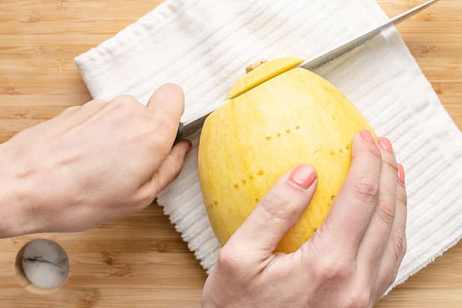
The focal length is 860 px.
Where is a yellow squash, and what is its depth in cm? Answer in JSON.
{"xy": [275, 146], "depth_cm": 51.4}
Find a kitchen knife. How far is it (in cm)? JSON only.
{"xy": [316, 61], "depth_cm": 59.0}
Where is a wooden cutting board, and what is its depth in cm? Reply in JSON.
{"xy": [458, 47], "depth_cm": 62.4}
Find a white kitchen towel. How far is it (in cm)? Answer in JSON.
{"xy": [299, 25], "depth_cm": 60.5}
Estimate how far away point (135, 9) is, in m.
0.624
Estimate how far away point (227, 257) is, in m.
0.499
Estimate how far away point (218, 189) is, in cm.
53.0
